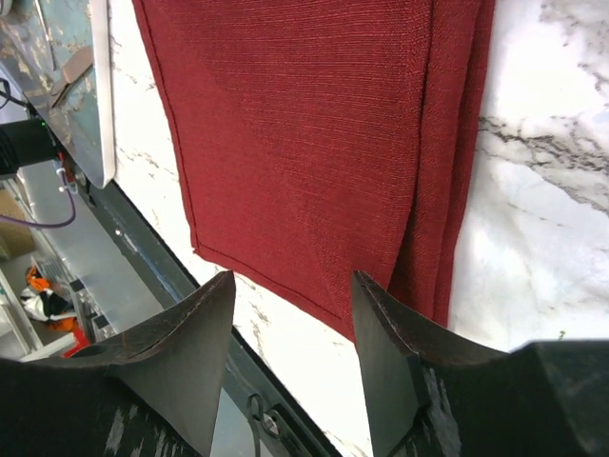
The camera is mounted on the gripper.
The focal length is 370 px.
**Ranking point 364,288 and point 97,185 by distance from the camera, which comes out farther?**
Point 97,185.

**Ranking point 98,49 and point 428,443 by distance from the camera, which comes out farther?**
Point 98,49.

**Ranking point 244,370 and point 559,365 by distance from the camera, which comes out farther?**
Point 244,370.

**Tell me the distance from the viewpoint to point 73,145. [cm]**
49.8 cm.

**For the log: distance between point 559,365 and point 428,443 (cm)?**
4.1 cm.

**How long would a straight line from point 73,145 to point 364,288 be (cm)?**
51.8 cm.

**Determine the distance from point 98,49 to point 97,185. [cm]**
18.8 cm.

